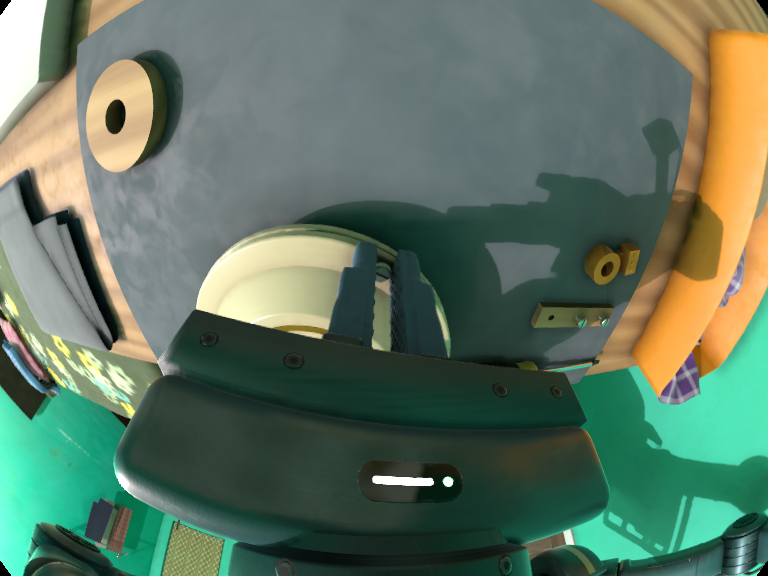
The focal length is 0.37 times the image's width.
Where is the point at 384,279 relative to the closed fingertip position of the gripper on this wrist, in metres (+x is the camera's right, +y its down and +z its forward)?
(0.000, 0.009, 0.002)

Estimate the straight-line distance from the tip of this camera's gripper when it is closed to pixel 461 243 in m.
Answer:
0.076

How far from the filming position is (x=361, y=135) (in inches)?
6.19

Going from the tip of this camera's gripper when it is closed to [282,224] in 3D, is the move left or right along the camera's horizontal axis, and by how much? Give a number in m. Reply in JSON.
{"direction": "left", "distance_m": 0.072}

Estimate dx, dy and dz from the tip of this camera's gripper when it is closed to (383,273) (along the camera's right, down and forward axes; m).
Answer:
(0.000, 0.006, -0.001)

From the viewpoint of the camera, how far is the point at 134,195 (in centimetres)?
16.6

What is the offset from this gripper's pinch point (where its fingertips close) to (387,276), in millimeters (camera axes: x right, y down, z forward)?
(2, 8, 0)

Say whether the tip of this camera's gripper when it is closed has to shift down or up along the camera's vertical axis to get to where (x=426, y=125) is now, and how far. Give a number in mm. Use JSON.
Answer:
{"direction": "up", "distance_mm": 86}

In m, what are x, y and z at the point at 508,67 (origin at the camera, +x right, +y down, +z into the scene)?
(0.078, -0.138, 0.128)

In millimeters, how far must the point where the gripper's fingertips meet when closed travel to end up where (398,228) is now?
50

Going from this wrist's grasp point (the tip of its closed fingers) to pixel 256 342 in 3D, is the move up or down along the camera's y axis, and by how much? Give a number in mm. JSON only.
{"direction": "down", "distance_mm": 26}

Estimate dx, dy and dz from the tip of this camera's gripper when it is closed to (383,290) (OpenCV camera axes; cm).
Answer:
(0.0, 1.5, 1.2)

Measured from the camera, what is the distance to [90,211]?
176mm

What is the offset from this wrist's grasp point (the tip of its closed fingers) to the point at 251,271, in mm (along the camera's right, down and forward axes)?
(-78, 4, 4)

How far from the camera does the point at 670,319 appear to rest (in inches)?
8.68

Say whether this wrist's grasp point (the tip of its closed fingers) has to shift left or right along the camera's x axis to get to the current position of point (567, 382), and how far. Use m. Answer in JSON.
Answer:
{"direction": "right", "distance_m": 0.057}

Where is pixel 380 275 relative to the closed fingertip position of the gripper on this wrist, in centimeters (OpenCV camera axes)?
(-0.2, 0.7, 0.1)
